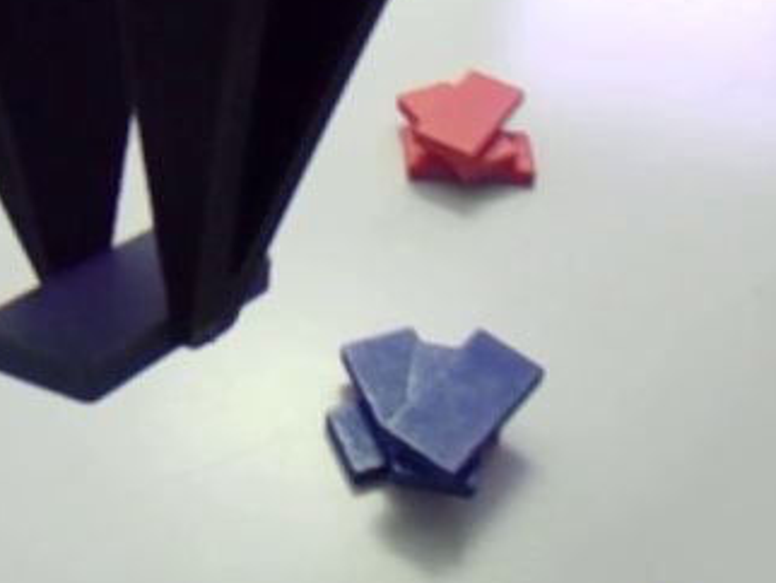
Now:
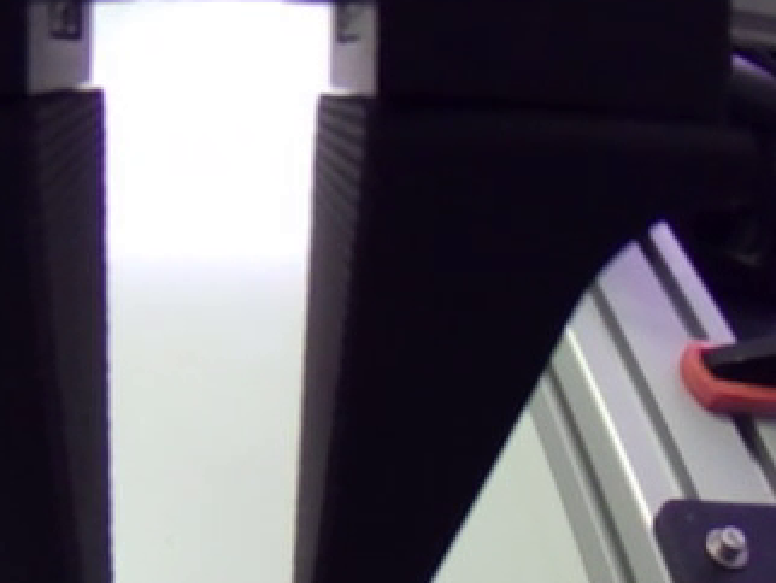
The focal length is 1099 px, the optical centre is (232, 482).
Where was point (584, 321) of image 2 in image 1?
out of view
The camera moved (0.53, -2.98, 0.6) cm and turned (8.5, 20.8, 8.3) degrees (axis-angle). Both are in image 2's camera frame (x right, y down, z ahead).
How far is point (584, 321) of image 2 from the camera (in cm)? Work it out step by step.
In image 1: out of view, so can't triangulate
Estimated depth ≈ 37.6 cm
